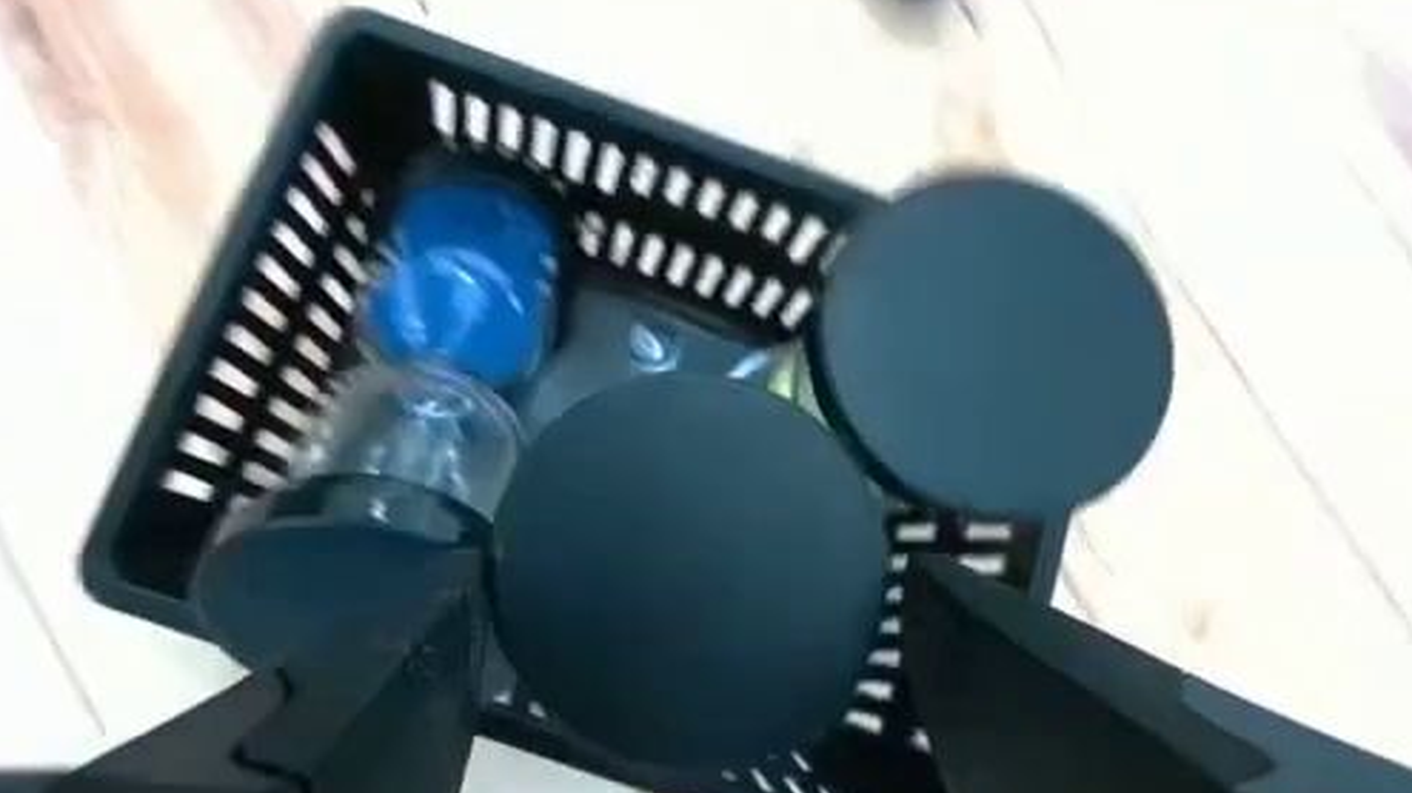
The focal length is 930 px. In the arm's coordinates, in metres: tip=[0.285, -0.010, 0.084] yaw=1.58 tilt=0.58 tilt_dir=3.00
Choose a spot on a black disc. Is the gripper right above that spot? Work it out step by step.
Black disc: at (686, 523)
Spot straight below the gripper: (698, 588)
Gap right in the picture ≈ -0.003 m
Gap up in the picture ≈ 0.007 m
Picture right, in the arm's axes = (cos(yaw), sin(yaw)) = (cos(1.58), sin(1.58)) = (-0.009, 1.000)
Picture up, in the arm's axes = (-sin(yaw), cos(yaw)) = (-1.000, -0.009)
Move = gap right × picture right + gap up × picture up = -0.003 × (-0.009, 1.000) + 0.007 × (-1.000, -0.009) = (-0.007, -0.003) m
New position = tip + move = (0.285, -0.010) + (-0.007, -0.003) = (0.278, -0.013) m
Distance to move = √((-0.007)² + (-0.003)²) = 0.008 m
Lined up (within 0.02 m)? 0.008 < 0.02, so yes
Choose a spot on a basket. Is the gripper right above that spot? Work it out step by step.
Basket: at (706, 218)
Spot straight below the gripper: (698, 588)
Gap right in the picture ≈ 0.015 m
Gap up in the picture ≈ 0.076 m
Picture right, in the arm's axes = (cos(yaw), sin(yaw)) = (cos(1.58), sin(1.58)) = (-0.009, 1.000)
Picture up, in the arm's axes = (-sin(yaw), cos(yaw)) = (-1.000, -0.009)
Move = gap right × picture right + gap up × picture up = 0.015 × (-0.009, 1.000) + 0.076 × (-1.000, -0.009) = (-0.076, 0.014) m
New position = tip + move = (0.285, -0.010) + (-0.076, 0.014) = (0.209, 0.004) m
Distance to move = √((-0.076)² + 0.014²) = 0.077 m
Lined up (within 0.02 m)? 0.077 ≥ 0.02, so no
